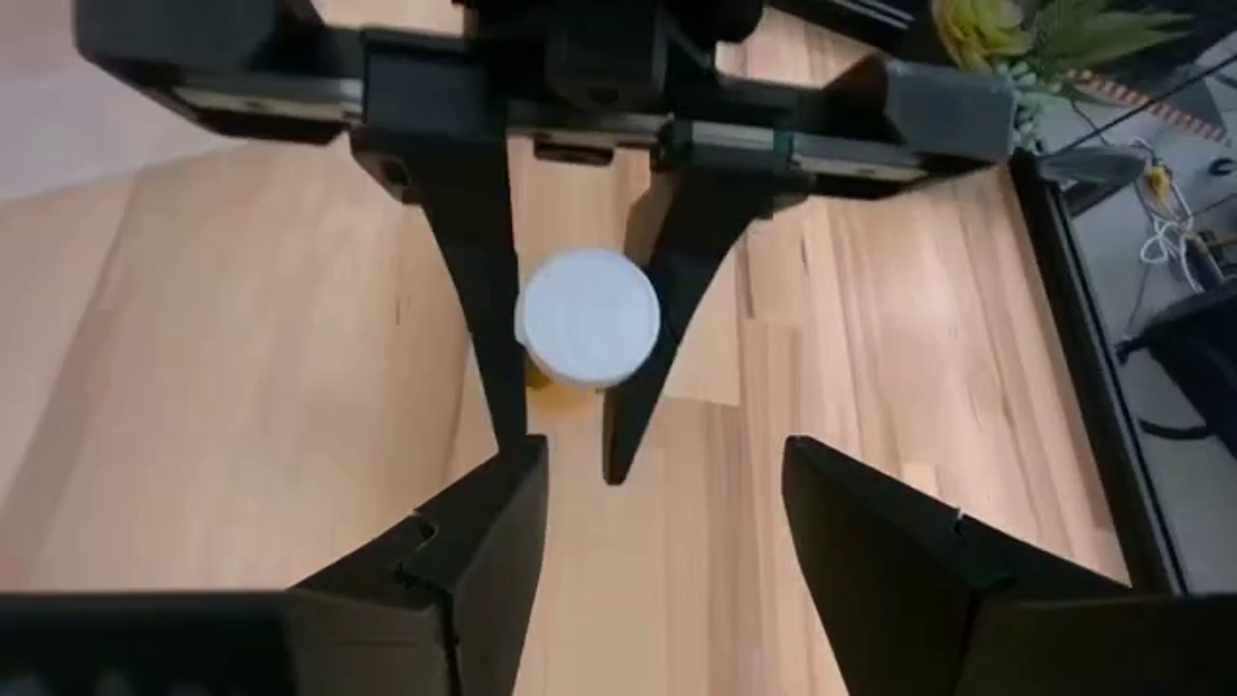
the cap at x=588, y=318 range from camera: 11.4cm
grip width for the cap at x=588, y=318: 2.7cm
